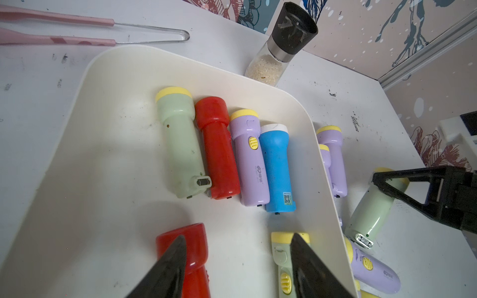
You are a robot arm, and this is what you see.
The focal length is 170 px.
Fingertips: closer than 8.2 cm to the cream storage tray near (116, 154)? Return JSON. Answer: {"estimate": false}
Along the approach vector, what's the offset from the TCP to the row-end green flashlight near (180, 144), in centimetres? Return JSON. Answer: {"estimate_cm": 10.5}
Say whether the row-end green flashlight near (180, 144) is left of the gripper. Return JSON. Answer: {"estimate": true}
